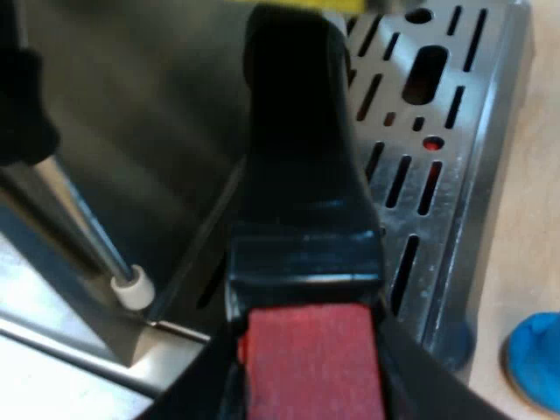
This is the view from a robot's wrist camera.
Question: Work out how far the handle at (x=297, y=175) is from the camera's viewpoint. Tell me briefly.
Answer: About 9.9cm from the camera.

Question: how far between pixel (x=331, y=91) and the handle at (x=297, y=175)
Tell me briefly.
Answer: ~2.7cm

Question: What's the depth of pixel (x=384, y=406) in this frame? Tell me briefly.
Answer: About 8.5cm.

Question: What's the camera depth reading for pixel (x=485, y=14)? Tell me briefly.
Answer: About 35.6cm.

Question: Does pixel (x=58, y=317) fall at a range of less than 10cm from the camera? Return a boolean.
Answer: False

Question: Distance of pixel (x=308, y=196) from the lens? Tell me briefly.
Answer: Roughly 9.5cm from the viewpoint.

